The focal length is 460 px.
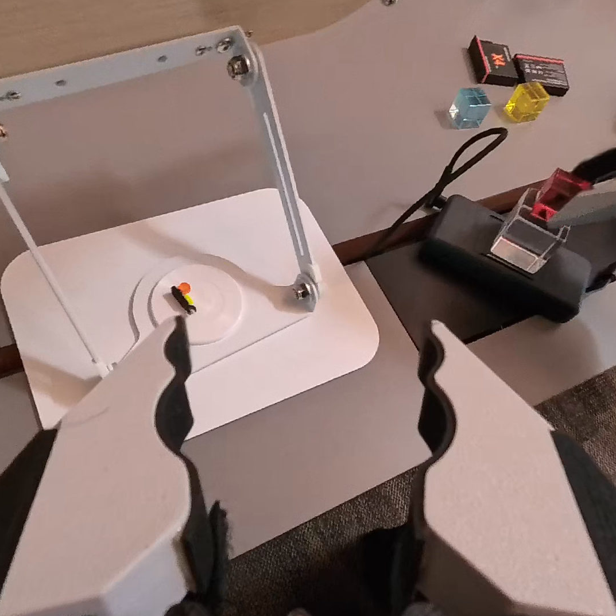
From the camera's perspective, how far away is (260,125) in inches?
11.38

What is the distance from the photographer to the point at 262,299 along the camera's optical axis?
13.20 inches

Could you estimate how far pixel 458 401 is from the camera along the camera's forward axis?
0.316ft

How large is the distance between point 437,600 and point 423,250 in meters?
0.33

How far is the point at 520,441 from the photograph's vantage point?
0.280ft

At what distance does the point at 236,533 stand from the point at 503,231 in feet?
0.94

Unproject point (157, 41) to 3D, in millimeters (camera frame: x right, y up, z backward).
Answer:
(-72, 126, -245)

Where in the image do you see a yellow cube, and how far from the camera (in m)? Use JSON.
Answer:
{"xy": [526, 101], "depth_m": 0.475}

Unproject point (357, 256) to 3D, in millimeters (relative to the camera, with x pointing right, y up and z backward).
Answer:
(41, 38, -385)

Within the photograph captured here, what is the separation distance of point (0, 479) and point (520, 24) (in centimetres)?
68.2

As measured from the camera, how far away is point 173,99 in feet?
1.41

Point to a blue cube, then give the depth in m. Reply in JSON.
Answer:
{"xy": [469, 107], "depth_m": 0.454}

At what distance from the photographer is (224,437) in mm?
285

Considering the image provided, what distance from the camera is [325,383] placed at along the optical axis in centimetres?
31.5

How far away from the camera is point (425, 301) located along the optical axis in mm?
364

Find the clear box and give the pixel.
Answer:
(526, 238)

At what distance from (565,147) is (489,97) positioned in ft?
0.30
